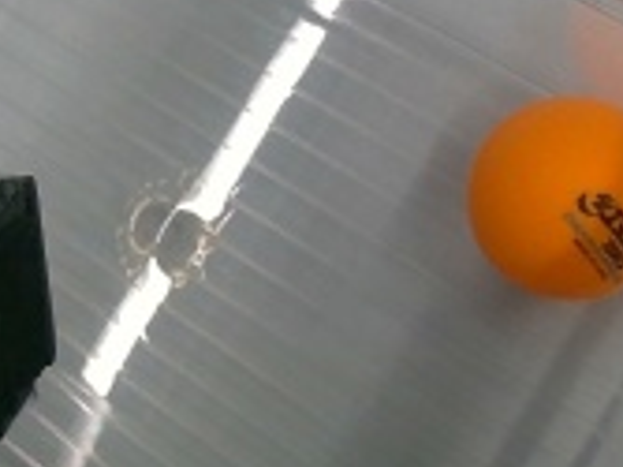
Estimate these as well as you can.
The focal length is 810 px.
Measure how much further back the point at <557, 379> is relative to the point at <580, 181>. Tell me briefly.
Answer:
Taking the point at <580, 181> as the reference, the point at <557, 379> is farther away by 1.5in.
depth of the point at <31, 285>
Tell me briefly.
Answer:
The distance from the camera to the point at <31, 285> is 3.4in.
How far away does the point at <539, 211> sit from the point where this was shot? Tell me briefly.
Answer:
Along the camera's viewing axis, the point at <539, 211> is 5.9in out.
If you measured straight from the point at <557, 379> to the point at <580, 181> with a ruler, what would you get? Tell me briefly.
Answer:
The distance from the point at <557, 379> to the point at <580, 181> is 2.3in.
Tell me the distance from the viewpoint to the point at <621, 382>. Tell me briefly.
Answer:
The point at <621, 382> lies at roughly 7.1in from the camera.
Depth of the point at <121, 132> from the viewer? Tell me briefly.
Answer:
The depth of the point at <121, 132> is 8.4in.
